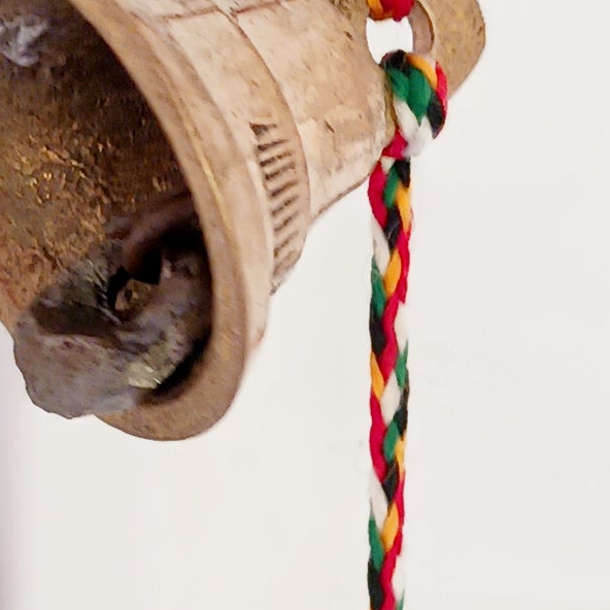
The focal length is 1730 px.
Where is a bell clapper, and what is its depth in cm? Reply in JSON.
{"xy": [120, 317], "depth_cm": 13.8}
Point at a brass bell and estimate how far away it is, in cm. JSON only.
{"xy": [144, 156], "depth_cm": 14.5}
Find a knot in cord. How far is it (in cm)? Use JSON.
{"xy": [398, 65], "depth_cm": 14.6}
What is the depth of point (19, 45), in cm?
13.9
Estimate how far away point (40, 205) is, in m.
0.141
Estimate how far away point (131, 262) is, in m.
0.139
